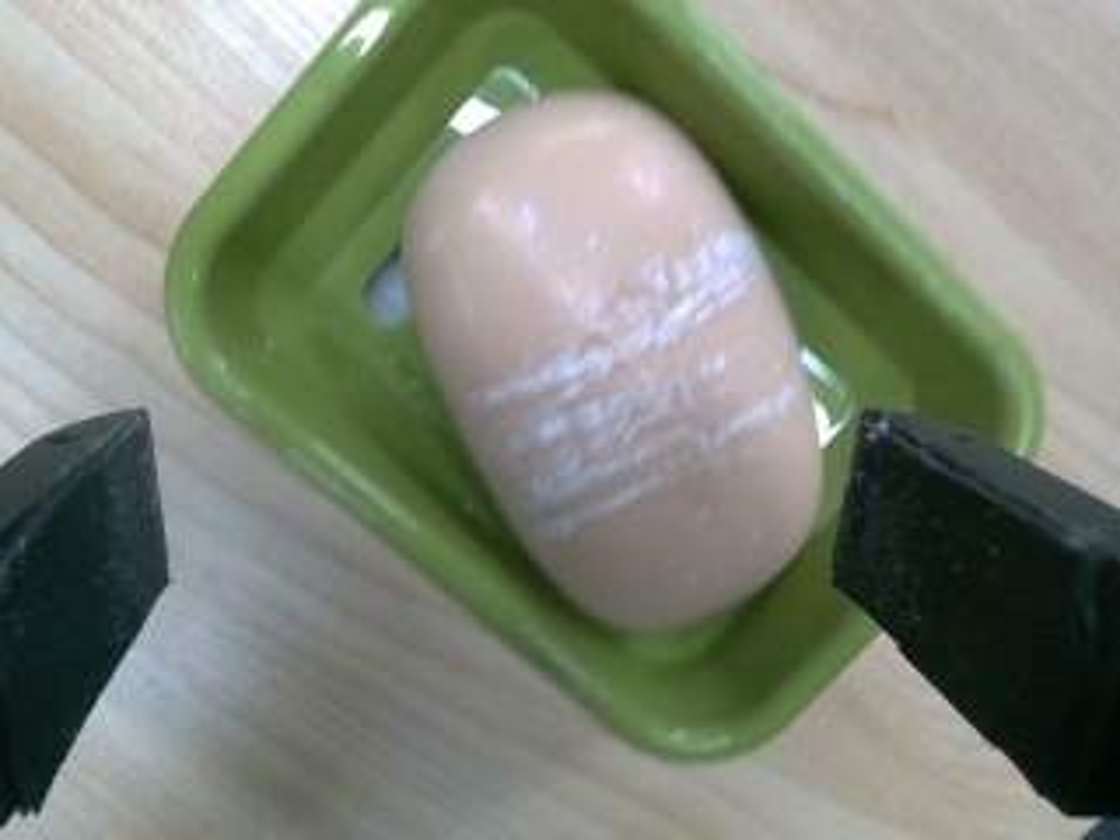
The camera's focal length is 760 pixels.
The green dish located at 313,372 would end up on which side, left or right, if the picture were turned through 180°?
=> Right
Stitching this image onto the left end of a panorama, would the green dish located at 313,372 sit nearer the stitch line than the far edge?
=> No
